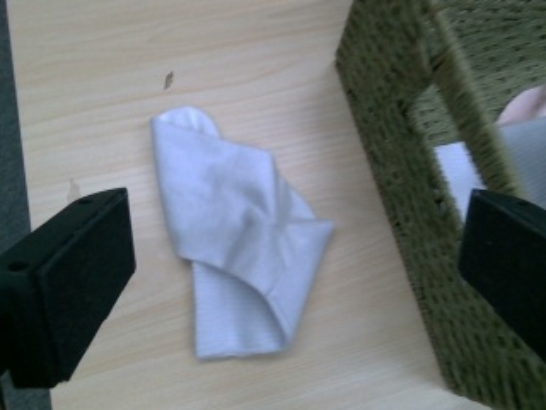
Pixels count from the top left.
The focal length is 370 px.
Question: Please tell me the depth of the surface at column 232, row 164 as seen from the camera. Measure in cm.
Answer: 24.7 centimetres

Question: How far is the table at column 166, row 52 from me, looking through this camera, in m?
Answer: 0.290 metres

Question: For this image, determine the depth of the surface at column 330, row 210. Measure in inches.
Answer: 10.4 inches

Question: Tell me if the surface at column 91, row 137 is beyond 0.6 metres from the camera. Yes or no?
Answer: no

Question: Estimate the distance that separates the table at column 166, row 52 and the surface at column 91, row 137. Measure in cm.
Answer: 8.9 centimetres

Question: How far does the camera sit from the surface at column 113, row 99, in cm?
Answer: 27.5 centimetres

